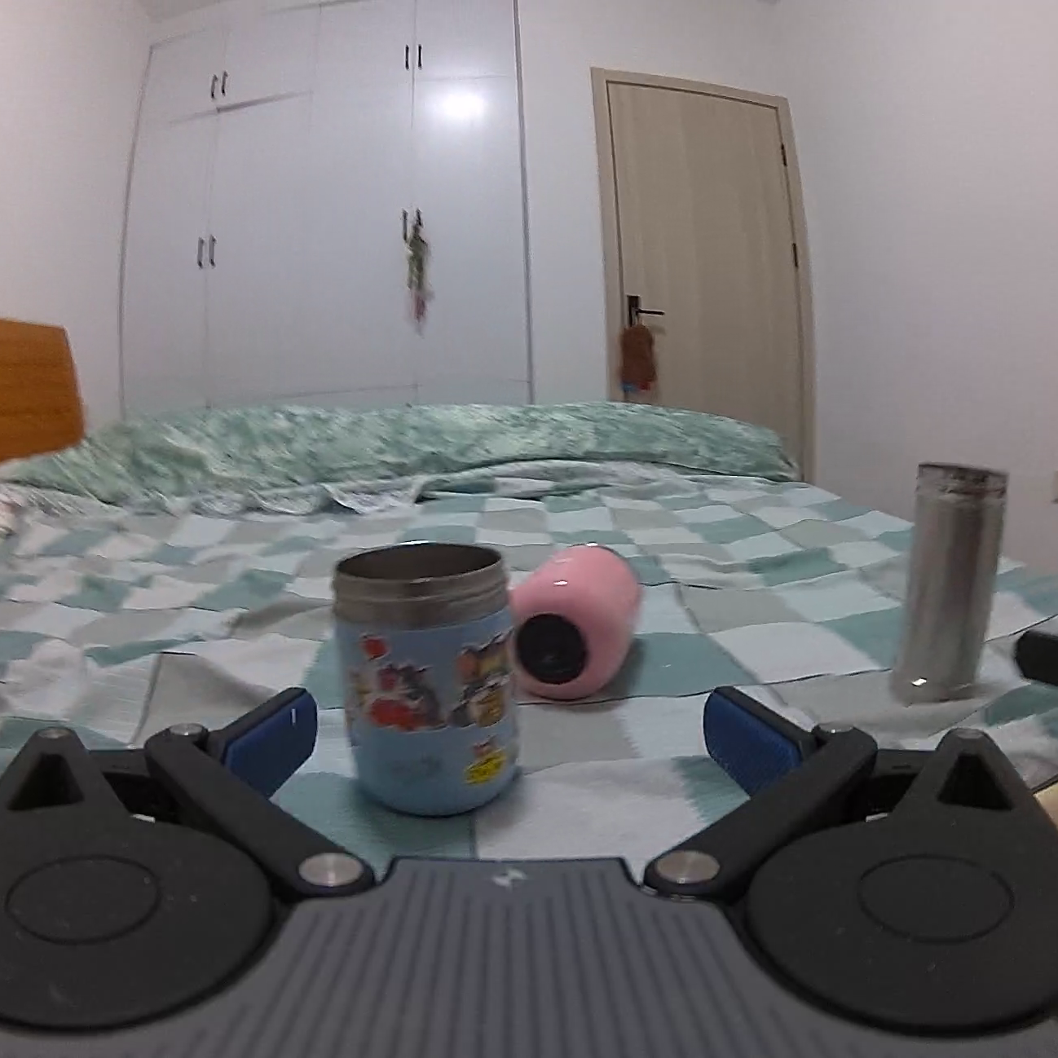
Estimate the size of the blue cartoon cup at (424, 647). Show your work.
Actual span ~ 12.6 cm
Edges: (417, 542), (436, 816)
Apparent span = sqrt((436 - 417)**2 + (816 - 542)**2) = 275 px
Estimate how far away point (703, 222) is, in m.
2.19
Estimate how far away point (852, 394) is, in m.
2.13
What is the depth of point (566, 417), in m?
1.19
